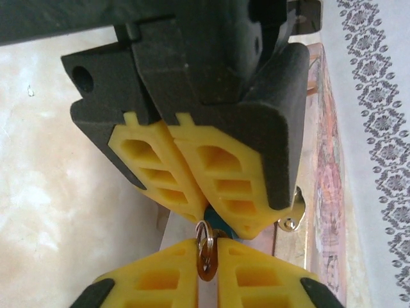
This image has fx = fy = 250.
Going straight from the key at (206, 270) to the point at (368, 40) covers 63.0 centimeters.
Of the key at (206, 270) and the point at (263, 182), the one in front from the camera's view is the point at (263, 182).
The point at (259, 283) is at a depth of 7.3 centimeters.
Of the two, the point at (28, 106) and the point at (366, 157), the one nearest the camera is the point at (28, 106).
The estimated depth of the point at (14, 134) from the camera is 15.6 centimeters.
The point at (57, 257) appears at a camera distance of 15.8 centimeters.
